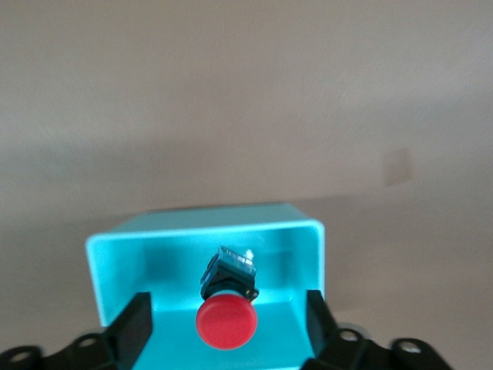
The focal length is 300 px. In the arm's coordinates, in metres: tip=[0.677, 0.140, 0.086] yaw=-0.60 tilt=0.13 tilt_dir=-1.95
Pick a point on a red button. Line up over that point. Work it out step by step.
Red button: at (226, 316)
Going straight down, the gripper lands at: (233, 239)
Offset right in the picture ≈ -0.004 m
Offset up in the picture ≈ -0.019 m
Picture right, in the arm's axes = (cos(yaw), sin(yaw)) = (cos(-0.60), sin(-0.60)) = (0.825, -0.565)
Picture up, in the arm's axes = (-sin(yaw), cos(yaw)) = (0.565, 0.825)
Move = offset right · picture right + offset up · picture up = -0.004 · (0.825, -0.565) + (-0.019) · (0.565, 0.825) = (-0.014, -0.013) m
New position = tip + move = (0.677, 0.140) + (-0.014, -0.013) = (0.663, 0.127) m
Length of the move = √((-0.014)² + (-0.013)²) = 0.019 m
Already lined up (within 0.02 m)? 0.019 < 0.02, so yes
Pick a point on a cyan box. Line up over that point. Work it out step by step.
Cyan box: at (158, 253)
Going straight down, the gripper lands at: (233, 239)
Offset right in the picture ≈ -0.065 m
Offset up in the picture ≈ -0.010 m
Picture right, in the arm's axes = (cos(yaw), sin(yaw)) = (cos(-0.60), sin(-0.60)) = (0.825, -0.565)
Picture up, in the arm's axes = (-sin(yaw), cos(yaw)) = (0.565, 0.825)
Move = offset right · picture right + offset up · picture up = -0.065 · (0.825, -0.565) + (-0.010) · (0.565, 0.825) = (-0.059, 0.028) m
New position = tip + move = (0.677, 0.140) + (-0.059, 0.028) = (0.618, 0.168) m
Length of the move = √((-0.059)² + 0.028²) = 0.065 m
Already lined up (within 0.02 m)? 0.065 ≥ 0.02, so no
